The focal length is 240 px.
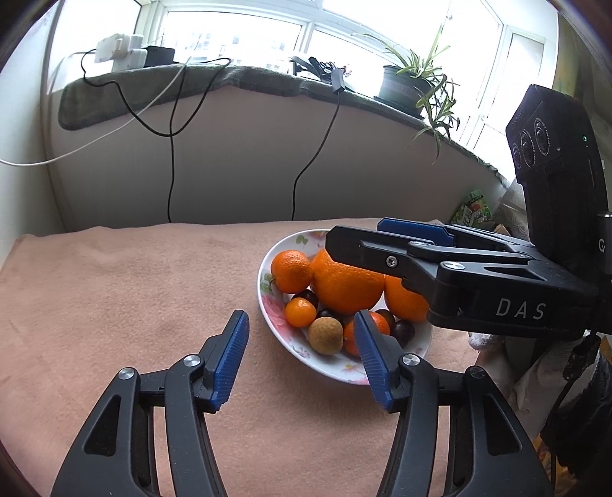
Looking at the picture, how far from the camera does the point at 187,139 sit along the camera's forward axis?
1.009ft

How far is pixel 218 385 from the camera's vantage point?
68 mm

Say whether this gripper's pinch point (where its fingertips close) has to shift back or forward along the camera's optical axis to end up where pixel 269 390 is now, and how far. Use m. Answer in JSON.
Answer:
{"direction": "forward", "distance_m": 0.028}

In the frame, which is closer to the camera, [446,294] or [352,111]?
[446,294]

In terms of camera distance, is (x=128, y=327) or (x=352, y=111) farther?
(x=352, y=111)

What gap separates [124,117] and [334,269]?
14.81 inches

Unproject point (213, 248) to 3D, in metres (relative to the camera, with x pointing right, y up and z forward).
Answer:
(-0.099, 0.007, 0.252)

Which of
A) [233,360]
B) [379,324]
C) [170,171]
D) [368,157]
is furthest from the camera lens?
[368,157]

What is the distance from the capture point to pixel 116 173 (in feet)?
0.951

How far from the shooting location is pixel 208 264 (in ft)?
0.766

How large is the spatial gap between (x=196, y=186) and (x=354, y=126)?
313 millimetres

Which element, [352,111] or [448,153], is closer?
[352,111]

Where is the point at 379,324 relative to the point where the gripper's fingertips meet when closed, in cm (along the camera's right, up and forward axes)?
(6.3, -2.2, 4.6)

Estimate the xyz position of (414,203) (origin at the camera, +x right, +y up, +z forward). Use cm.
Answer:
(33.2, 15.0, 62.6)

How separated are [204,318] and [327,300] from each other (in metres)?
0.110

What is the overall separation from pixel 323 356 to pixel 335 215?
0.411 m

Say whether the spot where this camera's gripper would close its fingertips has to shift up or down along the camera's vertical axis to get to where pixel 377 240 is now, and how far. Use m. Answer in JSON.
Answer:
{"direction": "up", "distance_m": 0.041}

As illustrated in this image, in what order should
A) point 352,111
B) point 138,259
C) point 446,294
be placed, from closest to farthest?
point 446,294
point 138,259
point 352,111

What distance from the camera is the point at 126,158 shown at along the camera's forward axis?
0.281 meters

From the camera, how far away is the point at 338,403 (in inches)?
6.33

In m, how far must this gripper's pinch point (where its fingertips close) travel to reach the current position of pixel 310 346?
0.058

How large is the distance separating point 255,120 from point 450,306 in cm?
37.5

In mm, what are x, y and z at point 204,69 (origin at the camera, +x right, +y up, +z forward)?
(-145, 276, 247)

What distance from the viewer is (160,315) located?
0.175 metres

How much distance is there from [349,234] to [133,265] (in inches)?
8.65

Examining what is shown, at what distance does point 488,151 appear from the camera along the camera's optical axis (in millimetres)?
1455

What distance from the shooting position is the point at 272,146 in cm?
37.3
